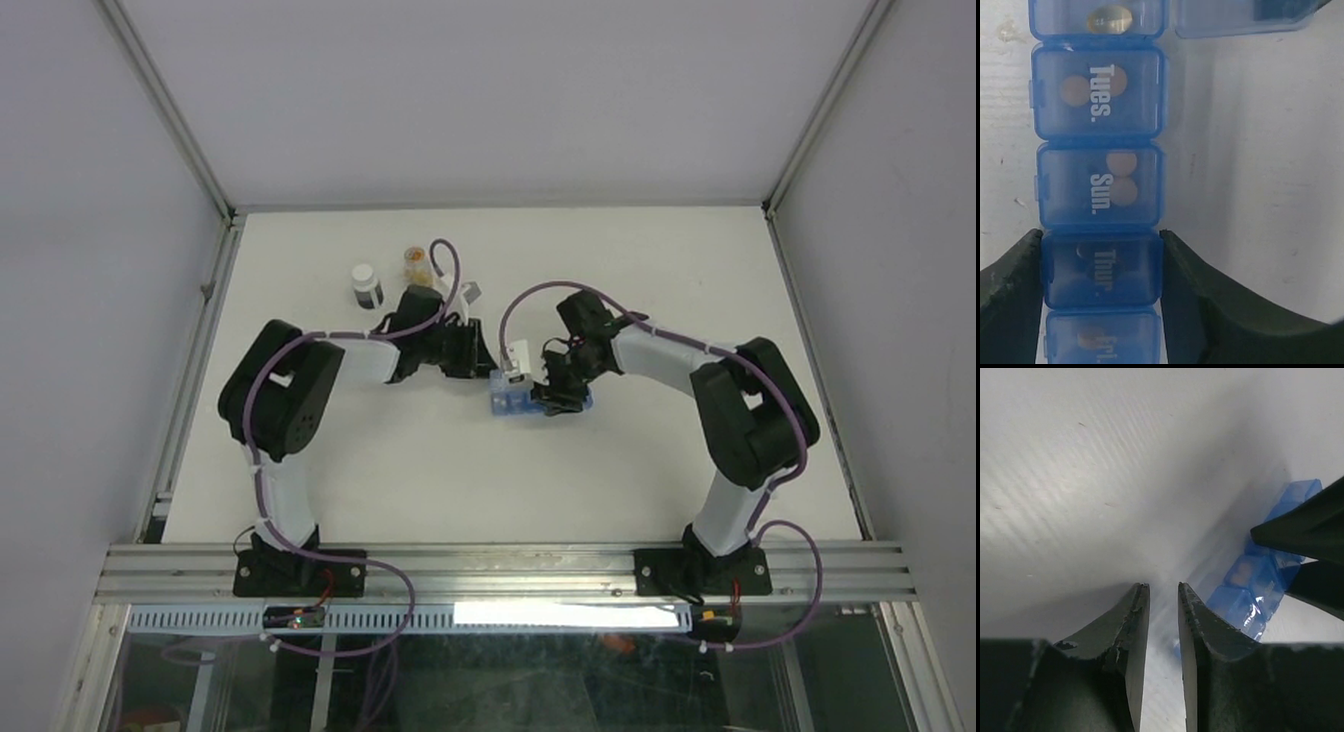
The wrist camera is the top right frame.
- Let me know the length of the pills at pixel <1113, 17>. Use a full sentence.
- The actual length of the pills at pixel <1113, 17> is close to 0.013m.
